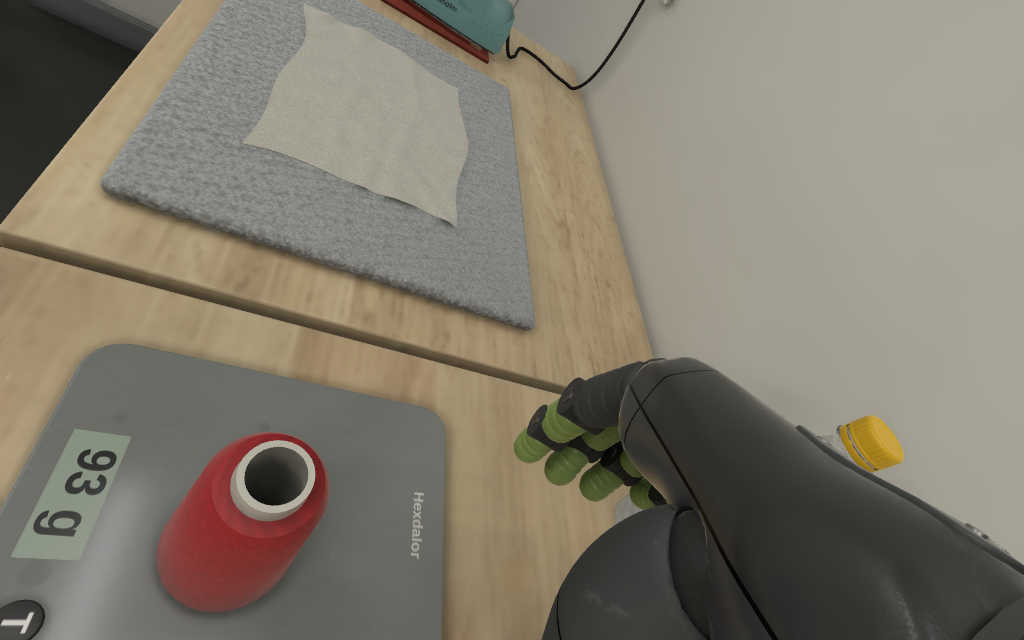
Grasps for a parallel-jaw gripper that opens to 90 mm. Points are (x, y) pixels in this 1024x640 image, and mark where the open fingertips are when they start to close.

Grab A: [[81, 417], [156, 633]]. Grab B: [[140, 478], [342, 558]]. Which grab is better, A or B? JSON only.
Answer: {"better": "B", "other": "misses"}

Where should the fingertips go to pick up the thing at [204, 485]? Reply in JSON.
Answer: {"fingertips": [[168, 470], [329, 548]]}

